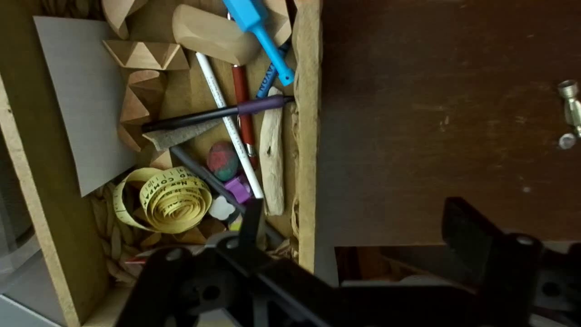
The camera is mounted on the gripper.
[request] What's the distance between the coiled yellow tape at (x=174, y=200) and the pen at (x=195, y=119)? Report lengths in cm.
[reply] My estimate is 7.4 cm.
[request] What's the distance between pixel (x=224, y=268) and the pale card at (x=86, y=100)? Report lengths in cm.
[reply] My estimate is 21.8 cm.
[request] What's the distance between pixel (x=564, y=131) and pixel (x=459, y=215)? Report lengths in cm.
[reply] My estimate is 22.4 cm.
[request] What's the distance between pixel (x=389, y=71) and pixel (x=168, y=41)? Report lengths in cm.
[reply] My estimate is 18.5 cm.
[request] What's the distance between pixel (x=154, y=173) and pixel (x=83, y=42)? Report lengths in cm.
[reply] My estimate is 11.4 cm.
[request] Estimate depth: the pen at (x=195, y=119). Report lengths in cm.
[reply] 28.1 cm.
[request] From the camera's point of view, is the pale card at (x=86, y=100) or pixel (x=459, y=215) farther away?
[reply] The pale card at (x=86, y=100) is further away.
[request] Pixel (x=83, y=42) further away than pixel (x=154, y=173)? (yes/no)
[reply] No.
